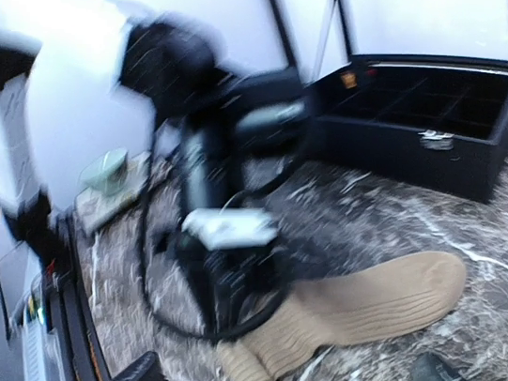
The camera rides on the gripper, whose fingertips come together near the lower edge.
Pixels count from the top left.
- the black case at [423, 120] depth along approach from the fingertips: 35.0 centimetres
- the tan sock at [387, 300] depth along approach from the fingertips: 13.8 centimetres
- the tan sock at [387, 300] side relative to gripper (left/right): right
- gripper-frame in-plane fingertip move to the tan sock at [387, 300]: 8.4 centimetres to the right, then 9.4 centimetres down
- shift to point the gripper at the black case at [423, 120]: 18.1 centimetres to the right, then 2.5 centimetres up
